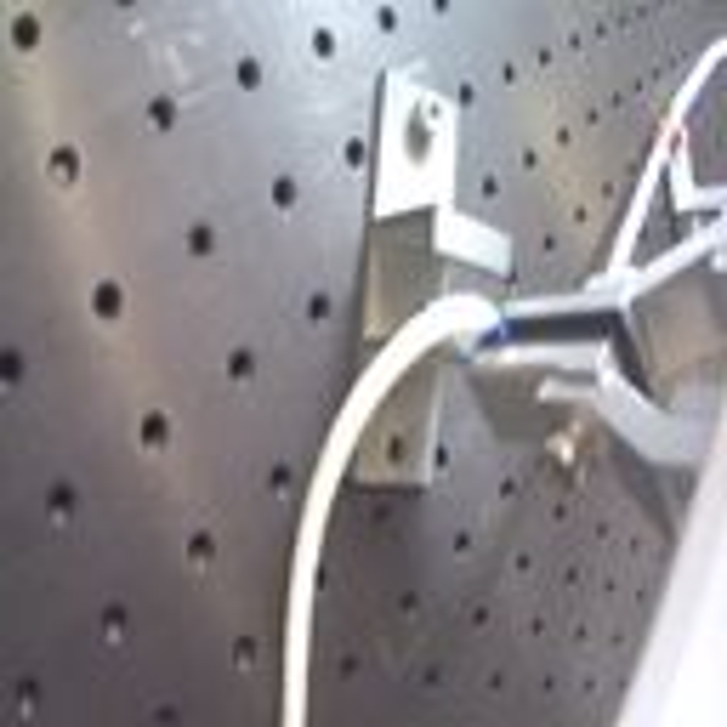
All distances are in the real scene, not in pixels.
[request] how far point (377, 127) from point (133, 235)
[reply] About 0.072 meters.
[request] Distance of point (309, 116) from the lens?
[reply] About 0.151 meters.
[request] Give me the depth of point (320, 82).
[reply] About 0.152 meters.
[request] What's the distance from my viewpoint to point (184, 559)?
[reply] About 0.134 meters.
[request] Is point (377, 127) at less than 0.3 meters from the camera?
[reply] Yes.
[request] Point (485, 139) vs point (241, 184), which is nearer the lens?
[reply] Point (241, 184).
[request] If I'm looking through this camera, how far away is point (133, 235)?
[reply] About 0.125 meters.
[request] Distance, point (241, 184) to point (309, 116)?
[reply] About 0.025 meters.
